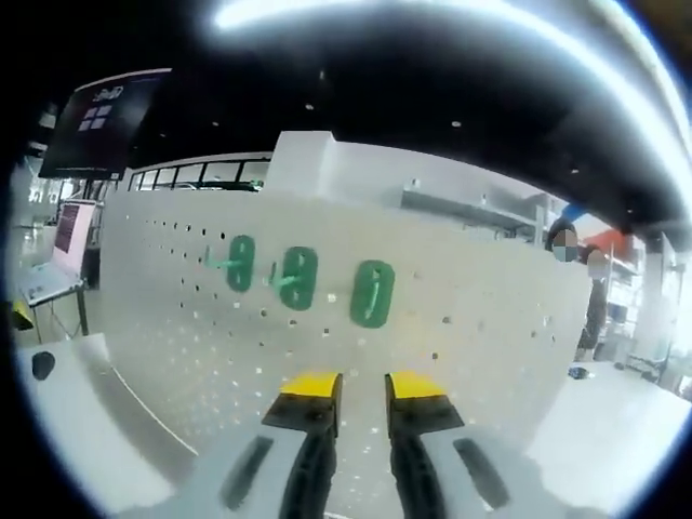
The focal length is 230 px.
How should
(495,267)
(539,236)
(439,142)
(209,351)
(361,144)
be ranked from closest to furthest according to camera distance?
(495,267) → (209,351) → (539,236) → (439,142) → (361,144)

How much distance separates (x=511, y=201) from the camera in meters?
2.294

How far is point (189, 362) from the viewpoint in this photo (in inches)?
6.87

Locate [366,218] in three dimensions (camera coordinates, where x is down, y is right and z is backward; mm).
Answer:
(-30, 5, -149)

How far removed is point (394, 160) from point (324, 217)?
8.999 feet

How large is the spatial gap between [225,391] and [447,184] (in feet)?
9.108

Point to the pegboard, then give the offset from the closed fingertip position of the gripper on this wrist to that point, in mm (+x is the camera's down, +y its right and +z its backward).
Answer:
(454, 314), offset (-23, 53, -14)

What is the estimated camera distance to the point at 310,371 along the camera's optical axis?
15.5cm

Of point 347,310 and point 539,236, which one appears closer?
point 347,310

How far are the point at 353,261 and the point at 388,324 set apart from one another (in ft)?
0.159

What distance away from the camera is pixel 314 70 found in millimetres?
1546

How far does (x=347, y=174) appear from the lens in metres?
2.644

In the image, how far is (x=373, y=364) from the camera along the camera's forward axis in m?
0.149

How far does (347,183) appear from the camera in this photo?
8.660 ft

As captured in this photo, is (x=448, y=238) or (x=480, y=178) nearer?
(x=448, y=238)

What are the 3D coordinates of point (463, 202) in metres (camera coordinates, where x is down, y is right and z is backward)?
(-0.594, 0.991, -1.964)

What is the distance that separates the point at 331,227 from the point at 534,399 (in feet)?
0.742

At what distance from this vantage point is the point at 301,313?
0.155 m
